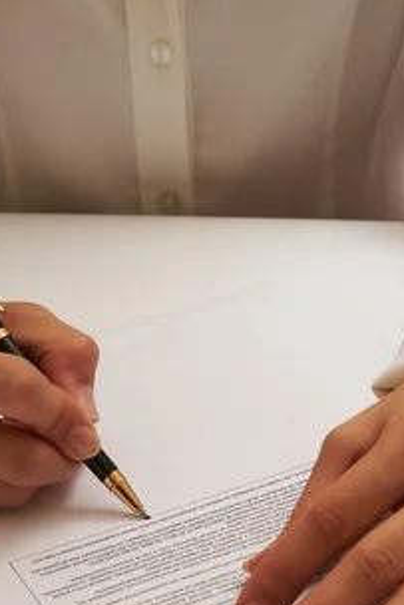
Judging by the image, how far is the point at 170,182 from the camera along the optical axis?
1.02 meters

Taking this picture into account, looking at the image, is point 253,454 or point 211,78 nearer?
point 253,454

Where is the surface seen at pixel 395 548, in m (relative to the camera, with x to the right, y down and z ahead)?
(0.08, 0.11, 0.55)

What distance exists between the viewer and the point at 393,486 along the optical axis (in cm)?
58

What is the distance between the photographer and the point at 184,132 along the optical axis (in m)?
1.00

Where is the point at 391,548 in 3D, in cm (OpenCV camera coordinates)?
(8, 11, 55)

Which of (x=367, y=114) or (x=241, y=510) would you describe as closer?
(x=241, y=510)

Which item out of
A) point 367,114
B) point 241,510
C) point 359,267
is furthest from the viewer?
point 367,114

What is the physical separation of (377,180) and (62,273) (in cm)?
35

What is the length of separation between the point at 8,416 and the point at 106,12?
0.42 m

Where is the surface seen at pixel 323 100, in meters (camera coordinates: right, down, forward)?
(0.10, -0.16, 1.02)

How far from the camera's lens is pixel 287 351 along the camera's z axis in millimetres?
753

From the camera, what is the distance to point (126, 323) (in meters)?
0.80

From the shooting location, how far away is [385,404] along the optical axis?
2.05 feet

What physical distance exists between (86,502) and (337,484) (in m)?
0.14

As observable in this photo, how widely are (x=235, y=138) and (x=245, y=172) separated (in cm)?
3

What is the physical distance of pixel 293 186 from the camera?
1065 millimetres

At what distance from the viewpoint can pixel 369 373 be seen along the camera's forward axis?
0.73 metres

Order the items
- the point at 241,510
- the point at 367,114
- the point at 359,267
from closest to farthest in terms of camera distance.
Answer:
the point at 241,510
the point at 359,267
the point at 367,114

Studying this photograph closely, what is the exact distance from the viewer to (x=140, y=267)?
0.87 meters

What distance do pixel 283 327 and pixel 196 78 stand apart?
287mm

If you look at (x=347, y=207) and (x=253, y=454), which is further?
(x=347, y=207)

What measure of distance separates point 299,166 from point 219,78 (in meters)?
0.11
